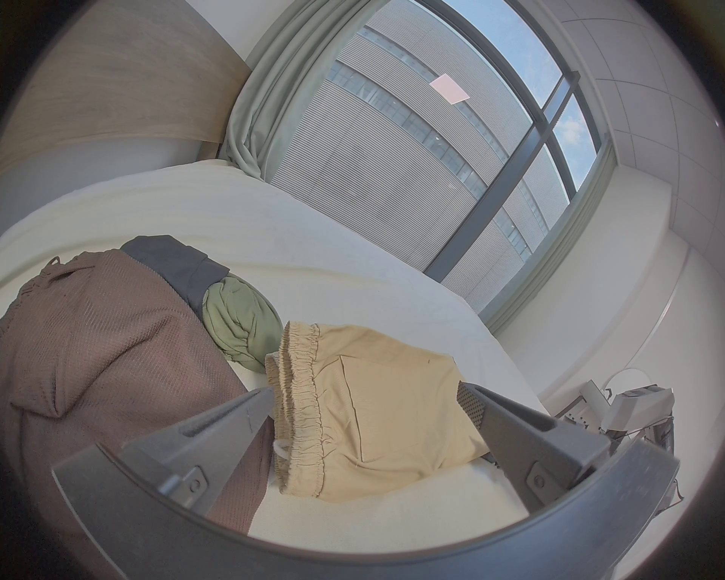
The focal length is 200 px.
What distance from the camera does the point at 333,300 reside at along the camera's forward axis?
1.322 feet

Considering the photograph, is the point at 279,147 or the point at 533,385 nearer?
the point at 279,147

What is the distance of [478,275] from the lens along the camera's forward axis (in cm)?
152.8

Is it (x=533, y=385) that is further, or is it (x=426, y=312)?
(x=533, y=385)

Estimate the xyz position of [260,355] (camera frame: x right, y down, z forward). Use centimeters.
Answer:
(-11.5, 7.4, 20.0)

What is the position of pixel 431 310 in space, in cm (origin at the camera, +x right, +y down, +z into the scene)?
(27.8, 7.8, 75.9)

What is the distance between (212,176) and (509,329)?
2524mm

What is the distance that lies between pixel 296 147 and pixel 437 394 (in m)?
1.227

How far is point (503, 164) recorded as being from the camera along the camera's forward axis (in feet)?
3.629

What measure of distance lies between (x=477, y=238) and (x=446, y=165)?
1.824 feet

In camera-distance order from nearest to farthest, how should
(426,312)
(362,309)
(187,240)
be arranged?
(187,240), (362,309), (426,312)

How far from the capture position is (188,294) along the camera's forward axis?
0.166 metres

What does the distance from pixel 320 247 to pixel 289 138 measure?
26.88 inches

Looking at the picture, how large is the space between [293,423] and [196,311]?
0.151m

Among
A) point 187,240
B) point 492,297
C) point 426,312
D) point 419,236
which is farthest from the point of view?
point 492,297

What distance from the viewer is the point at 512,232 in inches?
53.36

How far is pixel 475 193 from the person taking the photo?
1.216 meters

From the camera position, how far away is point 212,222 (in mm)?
339

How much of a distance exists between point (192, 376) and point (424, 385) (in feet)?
1.161

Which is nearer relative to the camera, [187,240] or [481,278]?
[187,240]

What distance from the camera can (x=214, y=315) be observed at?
0.594 ft

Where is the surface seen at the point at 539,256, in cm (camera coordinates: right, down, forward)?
(157.5, -30.7, 135.3)

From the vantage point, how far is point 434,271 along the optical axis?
1.447 m
